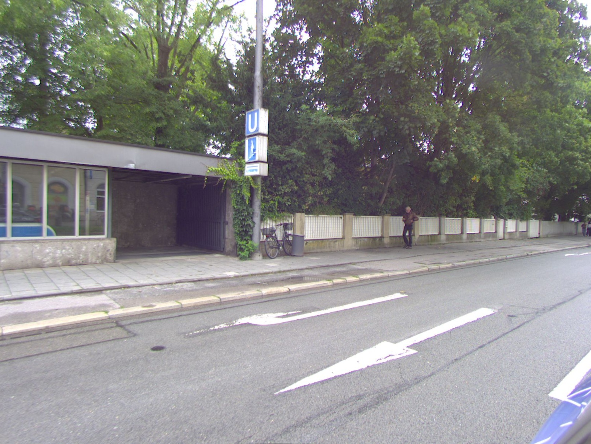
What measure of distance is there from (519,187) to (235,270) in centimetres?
2299

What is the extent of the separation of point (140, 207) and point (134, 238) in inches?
45.2

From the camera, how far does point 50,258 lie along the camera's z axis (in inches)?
334

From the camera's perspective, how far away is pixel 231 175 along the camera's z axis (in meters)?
11.1

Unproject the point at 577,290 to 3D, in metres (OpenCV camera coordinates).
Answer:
(6.23, 1.45, 8.37)

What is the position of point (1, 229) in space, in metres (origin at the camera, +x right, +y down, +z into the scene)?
(-6.74, 0.17, 8.14)

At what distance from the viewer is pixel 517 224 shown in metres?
29.3

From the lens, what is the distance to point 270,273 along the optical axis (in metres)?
9.57

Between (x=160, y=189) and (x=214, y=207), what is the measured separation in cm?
330

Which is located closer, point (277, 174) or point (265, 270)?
point (265, 270)

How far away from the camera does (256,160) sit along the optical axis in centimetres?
1081

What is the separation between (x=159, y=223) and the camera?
1428 cm

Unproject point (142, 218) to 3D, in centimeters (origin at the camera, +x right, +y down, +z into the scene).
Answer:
(-587, -14, 1383)

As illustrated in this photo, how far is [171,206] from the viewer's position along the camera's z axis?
47.9ft

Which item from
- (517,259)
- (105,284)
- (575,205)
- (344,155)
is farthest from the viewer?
(575,205)

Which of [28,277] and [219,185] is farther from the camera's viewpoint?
[219,185]

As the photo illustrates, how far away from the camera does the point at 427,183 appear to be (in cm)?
1968

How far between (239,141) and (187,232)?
428cm

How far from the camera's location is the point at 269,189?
12.6 m

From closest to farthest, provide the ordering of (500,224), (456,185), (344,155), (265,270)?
(265,270)
(344,155)
(456,185)
(500,224)

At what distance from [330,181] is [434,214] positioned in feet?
29.1

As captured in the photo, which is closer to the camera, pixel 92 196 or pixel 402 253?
pixel 92 196

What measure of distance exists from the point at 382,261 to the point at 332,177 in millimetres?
3719
